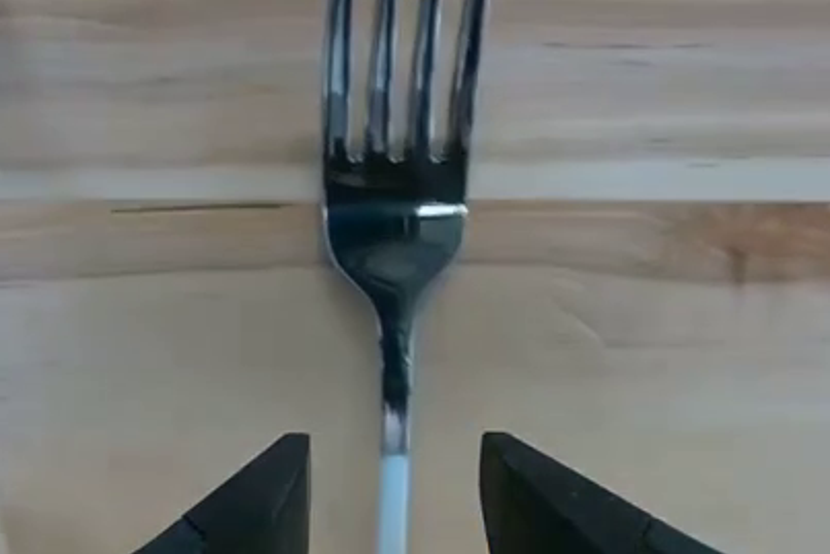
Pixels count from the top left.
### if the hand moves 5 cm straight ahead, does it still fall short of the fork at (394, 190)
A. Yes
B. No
B

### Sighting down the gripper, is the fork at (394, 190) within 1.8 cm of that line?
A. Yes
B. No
B

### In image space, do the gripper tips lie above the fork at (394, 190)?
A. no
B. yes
A

